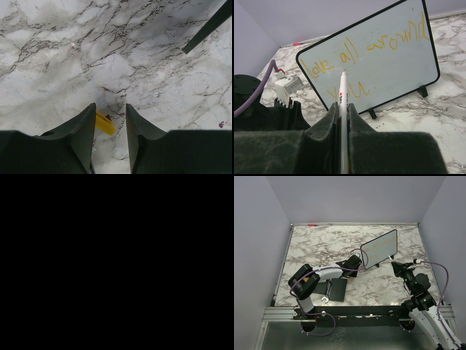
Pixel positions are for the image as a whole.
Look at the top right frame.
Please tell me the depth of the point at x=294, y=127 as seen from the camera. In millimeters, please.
The point at x=294, y=127 sits about 342 millimeters away.
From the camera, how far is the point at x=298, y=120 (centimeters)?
Looks like 35.5 centimeters.
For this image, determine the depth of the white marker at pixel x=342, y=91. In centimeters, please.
Depth: 15.7 centimeters.
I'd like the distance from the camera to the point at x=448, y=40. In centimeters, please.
Approximately 44.7 centimeters.
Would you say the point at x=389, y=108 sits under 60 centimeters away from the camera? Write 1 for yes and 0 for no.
1
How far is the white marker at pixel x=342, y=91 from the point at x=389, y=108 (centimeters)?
I'd say 25.6 centimeters.
